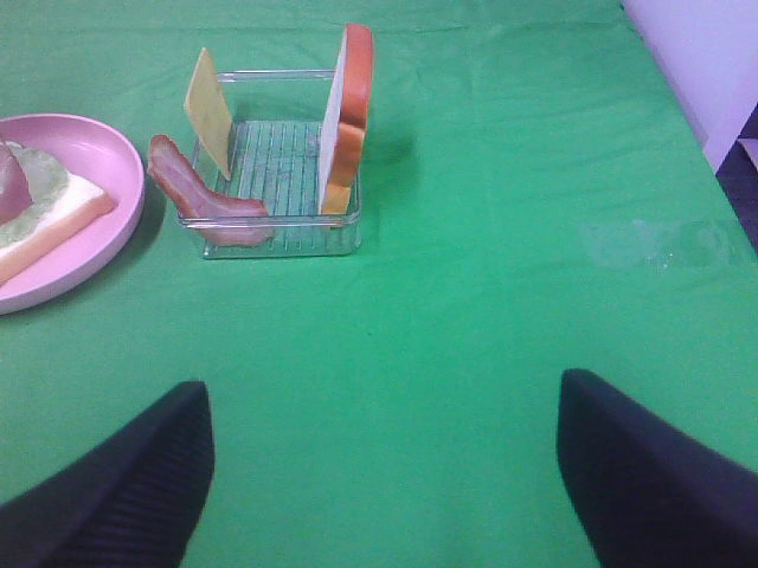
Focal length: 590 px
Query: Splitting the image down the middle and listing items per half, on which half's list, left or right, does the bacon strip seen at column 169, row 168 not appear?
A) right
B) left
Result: A) right
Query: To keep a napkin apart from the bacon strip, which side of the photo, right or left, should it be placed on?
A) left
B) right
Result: B) right
